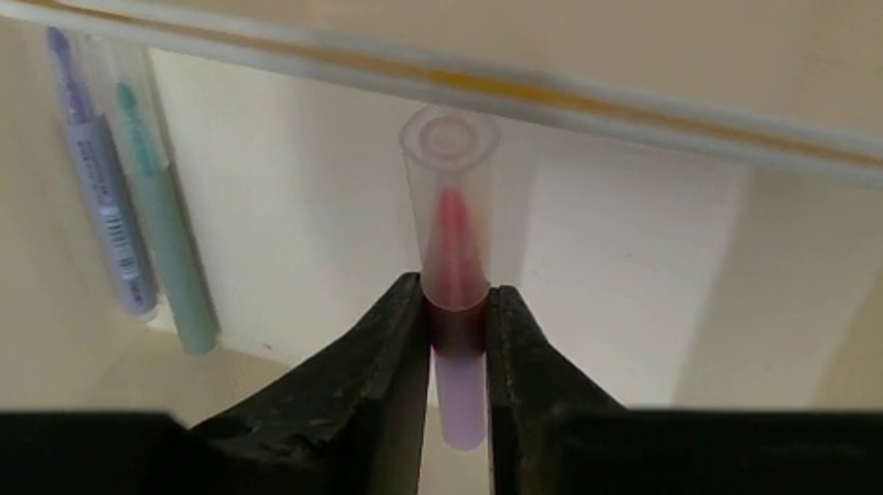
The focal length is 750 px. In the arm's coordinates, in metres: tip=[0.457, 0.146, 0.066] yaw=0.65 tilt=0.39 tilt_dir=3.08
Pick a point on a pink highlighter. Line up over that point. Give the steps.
Pink highlighter: at (447, 144)
Going straight down, the gripper lands at: (519, 176)
Error right in the picture ≈ 0.004 m
Error up in the picture ≈ 0.043 m
Picture right, in the arm's axes = (cos(yaw), sin(yaw)) = (cos(0.65), sin(0.65)) = (0.796, 0.605)
Picture up, in the arm's axes = (-sin(yaw), cos(yaw)) = (-0.605, 0.796)
Move = error right × picture right + error up × picture up = 0.004 × (0.796, 0.605) + 0.043 × (-0.605, 0.796) = (-0.023, 0.037) m
Goal = tip + move = (0.457, 0.146) + (-0.023, 0.037) = (0.434, 0.183) m
Length of the move = √((-0.023)² + 0.037²) = 0.044 m
Lined up to begin with (within 0.02 m)? 0.044 ≥ 0.02, so no
